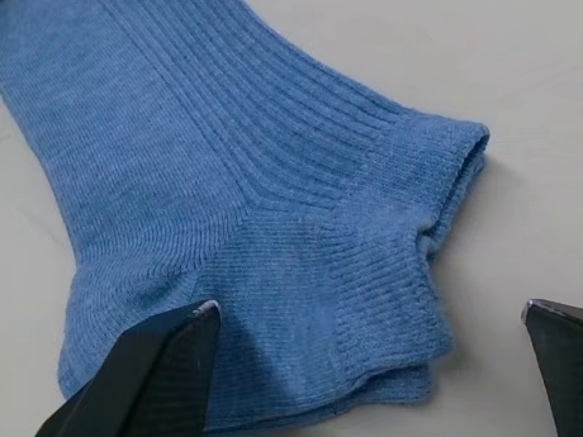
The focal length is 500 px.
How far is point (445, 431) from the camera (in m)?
0.098
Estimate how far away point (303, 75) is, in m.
0.125
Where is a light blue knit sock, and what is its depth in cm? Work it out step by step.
Position in the image: (223, 169)
Edges: (62, 214), (486, 129)
Size in pixels = √((486 - 62)² + (214 - 129)²) = 432 px
True size ≈ 10.3 cm
Distance from the camera = focal length · true size / size in pixels = 500 · 10.3 / 432 = 11.9 cm
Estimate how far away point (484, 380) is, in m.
0.100
